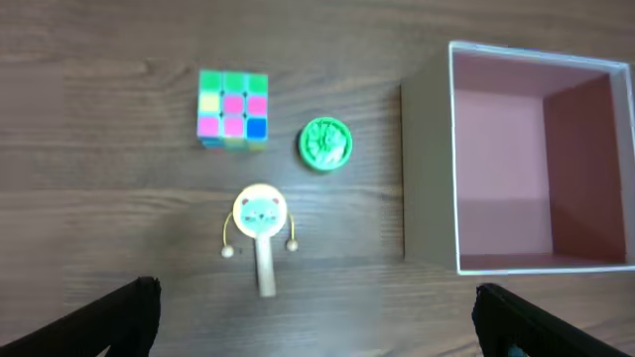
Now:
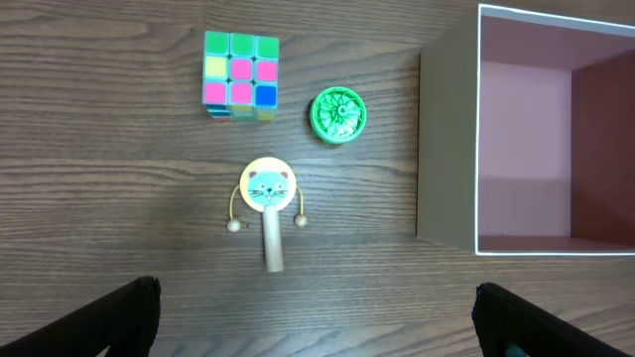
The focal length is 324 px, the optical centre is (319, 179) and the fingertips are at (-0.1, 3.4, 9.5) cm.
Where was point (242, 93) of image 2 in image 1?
[234, 126]
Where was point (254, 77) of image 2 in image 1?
[245, 111]
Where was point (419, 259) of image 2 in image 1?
[407, 280]
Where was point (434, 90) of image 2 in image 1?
[414, 119]
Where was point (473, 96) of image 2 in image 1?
[447, 125]
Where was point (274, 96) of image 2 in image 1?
[264, 128]
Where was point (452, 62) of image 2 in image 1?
[429, 94]
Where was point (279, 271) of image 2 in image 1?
[271, 295]
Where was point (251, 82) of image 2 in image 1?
[243, 116]
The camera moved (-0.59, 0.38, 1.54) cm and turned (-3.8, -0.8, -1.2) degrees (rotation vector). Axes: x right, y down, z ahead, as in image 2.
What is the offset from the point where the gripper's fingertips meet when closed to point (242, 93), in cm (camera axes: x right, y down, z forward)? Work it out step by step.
In image 1: (234, 126)
Lens distortion: small
Corrected for the turn = (234, 126) rotated by (3.8, 0.8, 1.2) degrees = (239, 102)
Disparity in y = 102 - 93 = 9 px, too small to triangulate
Estimated depth ≈ 24.6 cm
Right of the camera = (x - centre x) × depth / focal length = (242 - 319) × 24.6 / 324 = -5.8 cm
Down from the camera = (y - centre y) × depth / focal length = (93 - 179) × 24.6 / 324 = -6.5 cm
Offset = (right, down, depth) - fingertips = (-5.8, -6.5, 24.6) - (-0.1, 3.4, 9.5) = (-5.7, -9.9, 15.1) cm
Between the fingers? no
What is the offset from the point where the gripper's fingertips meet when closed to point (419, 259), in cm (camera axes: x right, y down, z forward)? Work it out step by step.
In image 1: (407, 280)
Lens distortion: small, but the parallax is too slight for a reliable depth
Estimated depth ≈ 32.9 cm
Right of the camera = (x - centre x) × depth / focal length = (419 - 319) × 32.9 / 324 = 10.2 cm
Down from the camera = (y - centre y) × depth / focal length = (259 - 179) × 32.9 / 324 = 8.1 cm
Offset = (right, down, depth) - fingertips = (10.2, 8.1, 32.9) - (-0.1, 3.4, 9.5) = (10.3, 4.7, 23.4) cm
Between the fingers? no
